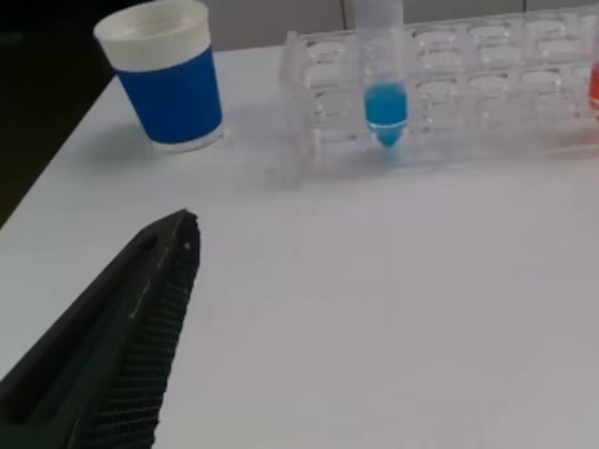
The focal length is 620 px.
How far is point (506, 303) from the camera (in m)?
0.313
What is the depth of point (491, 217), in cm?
36.7
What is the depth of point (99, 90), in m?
2.435
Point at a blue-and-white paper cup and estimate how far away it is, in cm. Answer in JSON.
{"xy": [154, 39], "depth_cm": 40.1}
